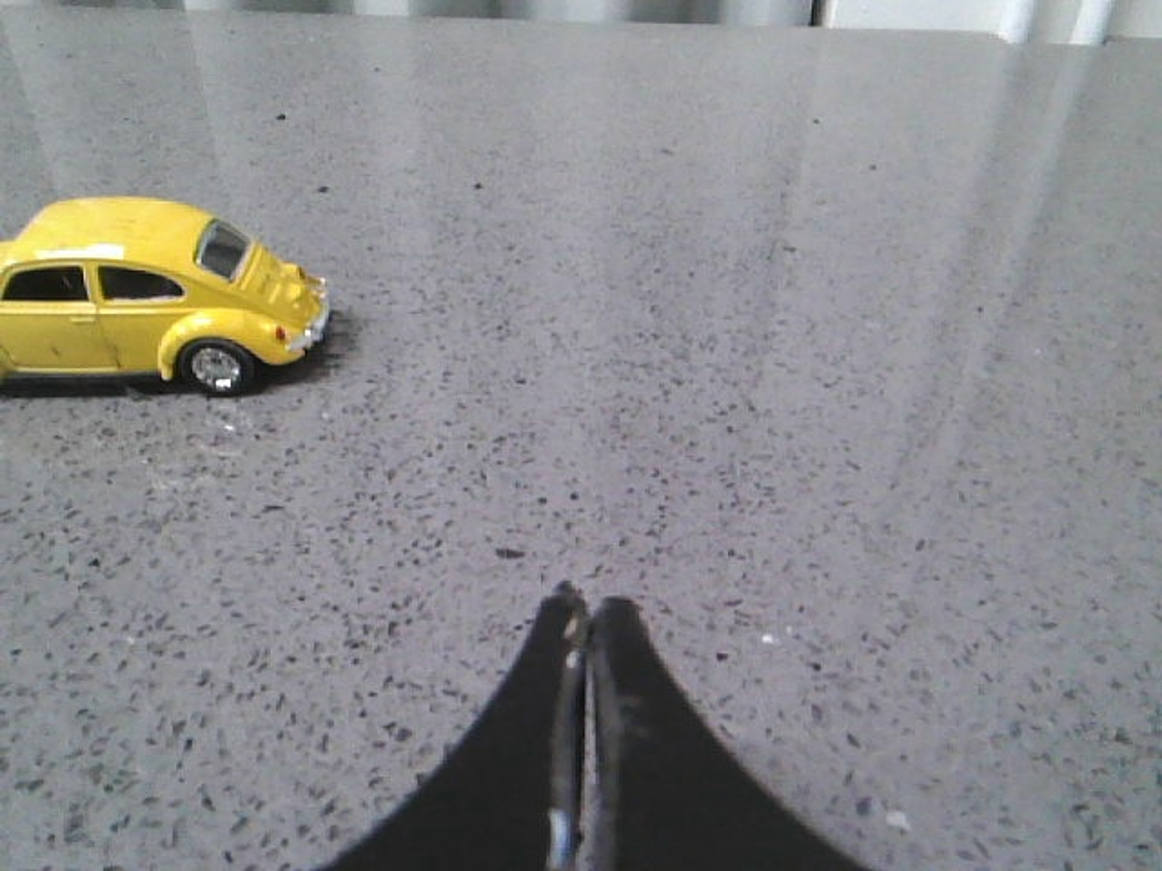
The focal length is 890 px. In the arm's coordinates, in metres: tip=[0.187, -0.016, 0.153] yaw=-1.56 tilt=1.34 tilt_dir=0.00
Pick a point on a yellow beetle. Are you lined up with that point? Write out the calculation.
Yellow beetle: pixel (122, 285)
Spot straight below the gripper: (591, 844)
Gap right in the image ≈ -0.114 m
Gap up in the image ≈ 0.127 m
Image right, in the arm's axes = (cos(yaw), sin(yaw)) = (cos(-1.56), sin(-1.56)) = (0.011, -1.000)
Image up, in the arm's axes = (-sin(yaw), cos(yaw)) = (1.000, 0.011)
Move = gap right × image right + gap up × image up = -0.114 × (0.011, -1.000) + 0.127 × (1.000, 0.011) = (0.126, 0.115) m
Target = tip + move = (0.187, -0.016) + (0.126, 0.115) = (0.313, 0.099) m
Length of the move = √(0.126² + 0.115²) = 0.171 m
Lined up (within 0.02 m)? 0.171 ≥ 0.02, so no
